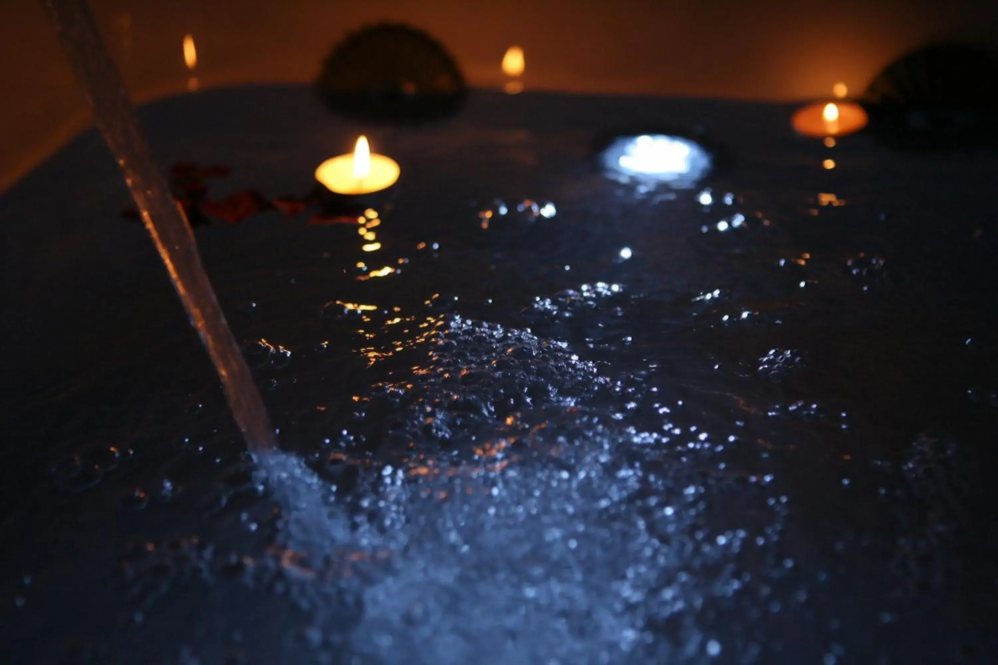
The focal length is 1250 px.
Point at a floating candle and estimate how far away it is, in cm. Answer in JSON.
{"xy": [357, 172], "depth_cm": 65.9}
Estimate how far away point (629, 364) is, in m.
0.538
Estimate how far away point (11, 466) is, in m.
0.505
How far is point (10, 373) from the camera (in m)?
0.542
